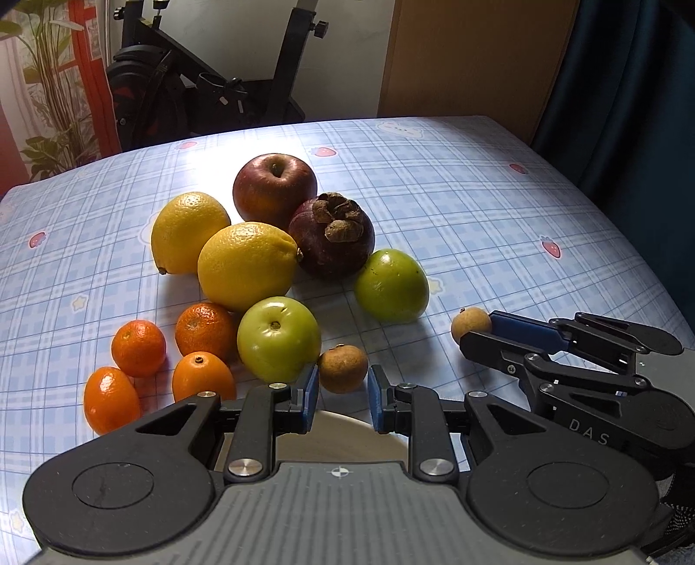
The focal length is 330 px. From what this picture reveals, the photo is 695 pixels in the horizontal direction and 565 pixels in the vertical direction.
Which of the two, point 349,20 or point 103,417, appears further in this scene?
point 349,20

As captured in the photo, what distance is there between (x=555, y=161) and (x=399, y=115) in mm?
327

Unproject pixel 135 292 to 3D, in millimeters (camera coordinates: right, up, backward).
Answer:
(-158, 2, -216)

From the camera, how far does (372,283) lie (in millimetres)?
193

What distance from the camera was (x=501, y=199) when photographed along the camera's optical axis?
12.92 inches

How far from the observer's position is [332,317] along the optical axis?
0.220m

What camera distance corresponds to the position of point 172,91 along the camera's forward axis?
0.789 m

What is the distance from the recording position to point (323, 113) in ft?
3.771

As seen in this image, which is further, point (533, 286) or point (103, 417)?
point (533, 286)

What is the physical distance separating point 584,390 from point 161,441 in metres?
0.160

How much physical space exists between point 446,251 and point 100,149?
108.6cm

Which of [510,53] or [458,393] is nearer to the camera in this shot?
[458,393]

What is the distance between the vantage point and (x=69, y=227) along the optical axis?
25.4 centimetres

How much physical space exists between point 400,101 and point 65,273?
0.582 metres

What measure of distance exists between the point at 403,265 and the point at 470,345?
63 millimetres

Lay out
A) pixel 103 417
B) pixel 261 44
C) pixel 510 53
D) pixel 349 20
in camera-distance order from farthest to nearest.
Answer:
pixel 261 44 > pixel 349 20 > pixel 510 53 > pixel 103 417

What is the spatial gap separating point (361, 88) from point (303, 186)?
109.5 cm

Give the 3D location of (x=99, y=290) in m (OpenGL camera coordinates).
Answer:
(-0.197, 0.003, -0.213)

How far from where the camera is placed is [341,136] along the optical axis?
380 millimetres

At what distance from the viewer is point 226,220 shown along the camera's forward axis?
21.7 centimetres

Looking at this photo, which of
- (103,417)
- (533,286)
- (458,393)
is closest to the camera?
(103,417)

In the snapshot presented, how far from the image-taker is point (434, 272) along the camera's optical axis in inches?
9.91

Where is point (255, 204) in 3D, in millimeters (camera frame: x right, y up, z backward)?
(-62, 65, -224)
